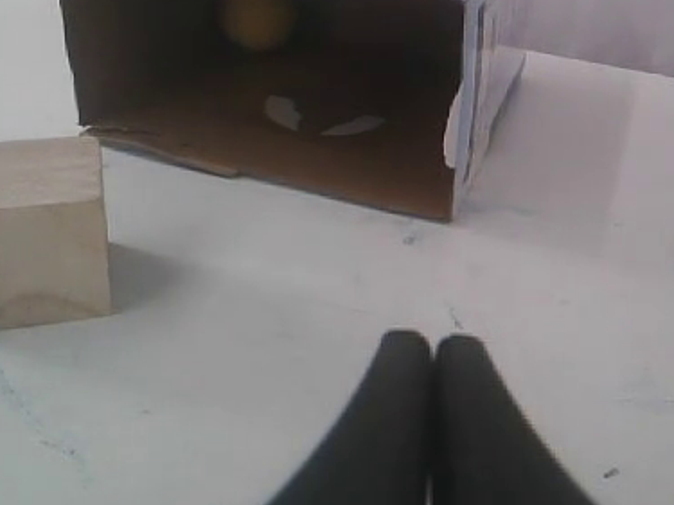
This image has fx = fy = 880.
How far in the gripper's pointing direction does the cube at <22, 212> lie beyond the fingertips, in centimetres? Leave out the unit. 23.6
What's the horizontal offset of the cube at <22, 212> from the tool tip in this view, in centimetres? left 16.4
